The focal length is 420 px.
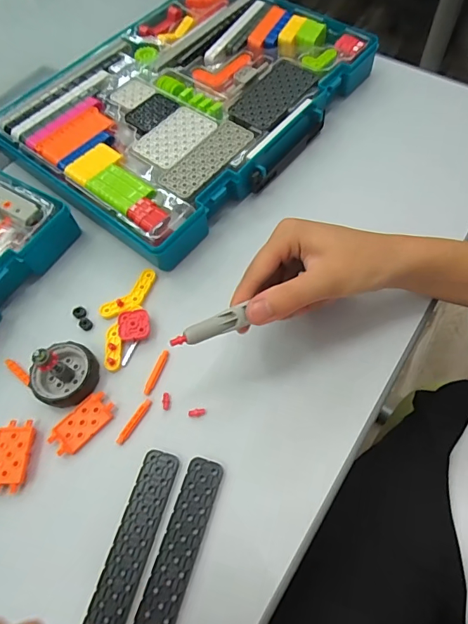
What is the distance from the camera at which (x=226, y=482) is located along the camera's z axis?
0.311m

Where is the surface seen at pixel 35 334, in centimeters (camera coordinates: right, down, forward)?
(-16.7, 1.8, 37.3)

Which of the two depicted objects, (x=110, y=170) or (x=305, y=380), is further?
(x=110, y=170)

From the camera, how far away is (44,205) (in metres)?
0.385

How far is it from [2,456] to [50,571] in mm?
85

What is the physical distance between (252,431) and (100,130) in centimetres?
32.2

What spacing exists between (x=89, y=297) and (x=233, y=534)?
22.4 centimetres

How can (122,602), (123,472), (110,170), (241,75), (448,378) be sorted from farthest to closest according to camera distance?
(448,378), (241,75), (110,170), (123,472), (122,602)

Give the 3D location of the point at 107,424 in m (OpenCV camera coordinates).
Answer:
(-0.095, 0.085, 0.336)

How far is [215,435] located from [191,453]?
21mm

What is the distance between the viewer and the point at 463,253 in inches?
12.07

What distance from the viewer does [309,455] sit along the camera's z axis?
0.314 m

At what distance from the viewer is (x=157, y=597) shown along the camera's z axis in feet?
0.937

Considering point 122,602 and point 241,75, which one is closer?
point 122,602

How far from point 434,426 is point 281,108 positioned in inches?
14.19

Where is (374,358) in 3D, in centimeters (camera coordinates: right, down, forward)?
(11.6, 3.8, 34.3)

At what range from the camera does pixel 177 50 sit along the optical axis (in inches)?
18.34

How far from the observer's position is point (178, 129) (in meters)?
0.412

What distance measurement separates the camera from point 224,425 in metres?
0.329

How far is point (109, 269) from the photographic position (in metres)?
0.394

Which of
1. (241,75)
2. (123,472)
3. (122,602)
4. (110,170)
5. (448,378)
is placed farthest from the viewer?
(448,378)

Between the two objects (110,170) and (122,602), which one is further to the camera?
(110,170)

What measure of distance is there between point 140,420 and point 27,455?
0.082m
